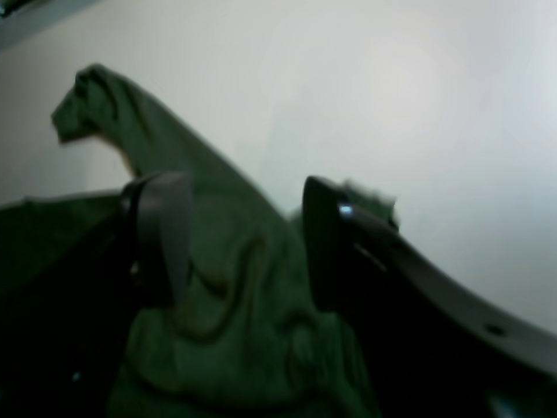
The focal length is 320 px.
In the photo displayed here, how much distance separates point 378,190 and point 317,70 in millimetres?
133

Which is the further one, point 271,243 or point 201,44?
point 201,44

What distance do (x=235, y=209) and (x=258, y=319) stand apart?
95 millimetres

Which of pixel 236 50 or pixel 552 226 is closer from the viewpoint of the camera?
pixel 552 226

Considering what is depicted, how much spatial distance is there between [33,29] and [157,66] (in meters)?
0.35

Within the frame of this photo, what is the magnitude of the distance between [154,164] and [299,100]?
16.5 cm

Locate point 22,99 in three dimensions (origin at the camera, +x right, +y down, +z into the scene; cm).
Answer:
(-41.0, -17.6, 46.5)

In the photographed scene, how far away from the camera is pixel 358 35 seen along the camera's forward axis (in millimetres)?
302

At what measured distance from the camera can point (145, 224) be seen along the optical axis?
7.9cm

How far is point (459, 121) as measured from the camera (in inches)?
9.92

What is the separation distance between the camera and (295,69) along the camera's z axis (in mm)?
313

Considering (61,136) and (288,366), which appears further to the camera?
(61,136)

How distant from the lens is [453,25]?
27.6 cm

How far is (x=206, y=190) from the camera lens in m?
0.30

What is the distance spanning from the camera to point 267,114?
12.10 inches

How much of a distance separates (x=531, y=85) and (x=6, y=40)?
0.80 meters

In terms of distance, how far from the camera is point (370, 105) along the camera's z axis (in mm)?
277

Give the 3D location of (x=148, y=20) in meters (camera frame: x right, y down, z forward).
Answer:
(-0.177, -0.257, 0.415)

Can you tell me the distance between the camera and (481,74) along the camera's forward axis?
25.7 cm

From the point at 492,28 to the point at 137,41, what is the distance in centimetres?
39.5

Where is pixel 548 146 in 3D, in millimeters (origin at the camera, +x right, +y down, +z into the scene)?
(178, -42, 230)
